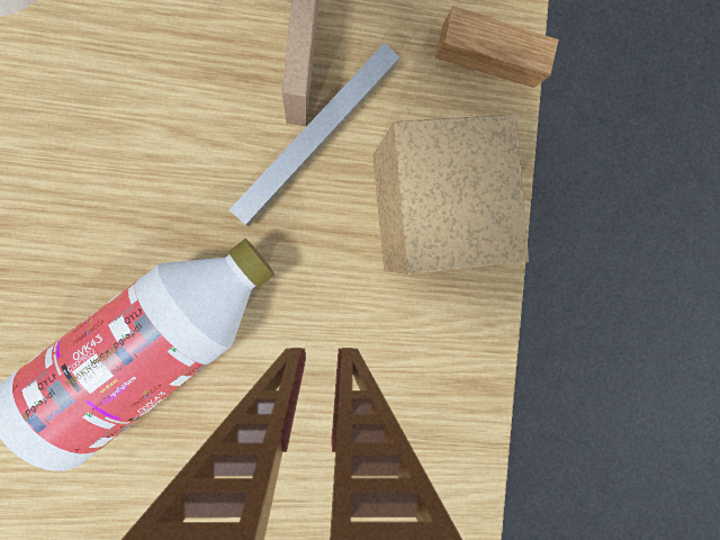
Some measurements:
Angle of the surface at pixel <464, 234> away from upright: 90 degrees
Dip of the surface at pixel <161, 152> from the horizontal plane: 0 degrees
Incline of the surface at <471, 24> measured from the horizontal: 0 degrees
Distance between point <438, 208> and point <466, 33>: 147 mm
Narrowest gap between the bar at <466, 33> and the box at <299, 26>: 90 mm
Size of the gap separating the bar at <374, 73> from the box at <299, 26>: 4 mm
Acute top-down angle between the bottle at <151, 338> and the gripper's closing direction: 38 degrees
